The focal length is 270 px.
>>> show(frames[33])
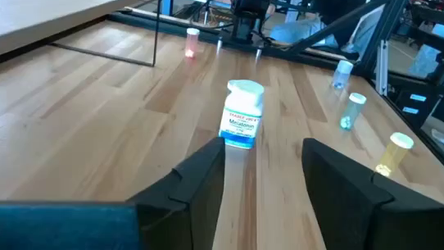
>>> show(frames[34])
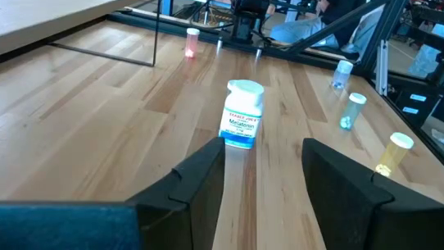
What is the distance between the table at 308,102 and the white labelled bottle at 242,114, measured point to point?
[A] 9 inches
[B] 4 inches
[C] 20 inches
A

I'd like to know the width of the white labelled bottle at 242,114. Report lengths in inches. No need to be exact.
2 inches.

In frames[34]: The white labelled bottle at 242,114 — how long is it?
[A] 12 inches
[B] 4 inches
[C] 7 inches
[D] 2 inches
B

